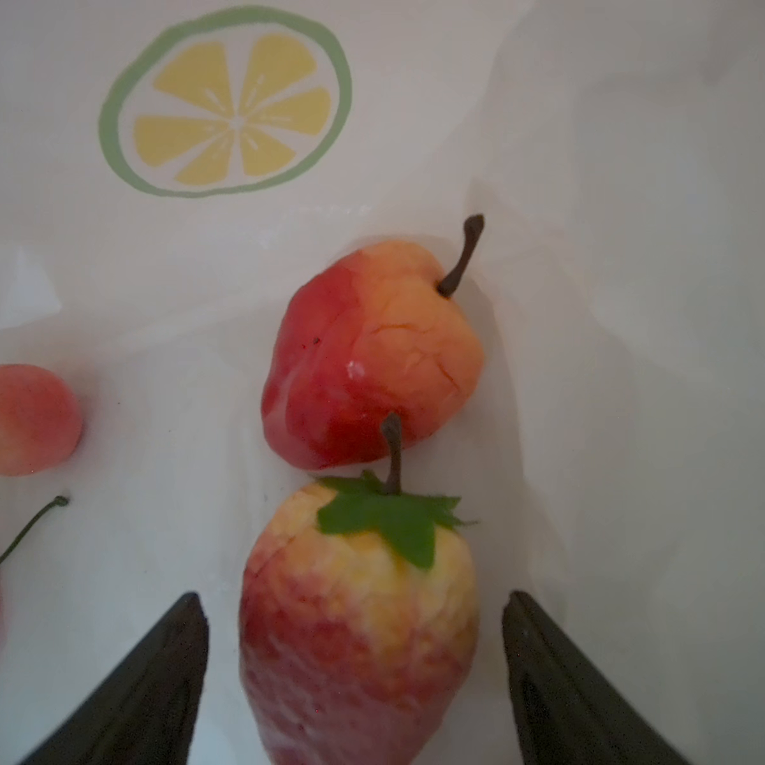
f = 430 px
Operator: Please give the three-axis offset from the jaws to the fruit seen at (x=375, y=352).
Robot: right: 0.3 inches, up: 1.7 inches and forward: 1.4 inches
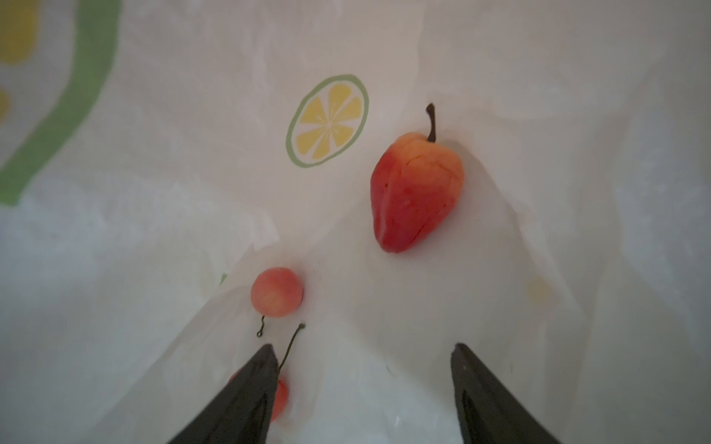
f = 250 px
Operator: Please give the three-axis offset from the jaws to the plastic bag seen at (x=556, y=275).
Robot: right: 3.8 inches, up: 0.3 inches and forward: 1.3 inches
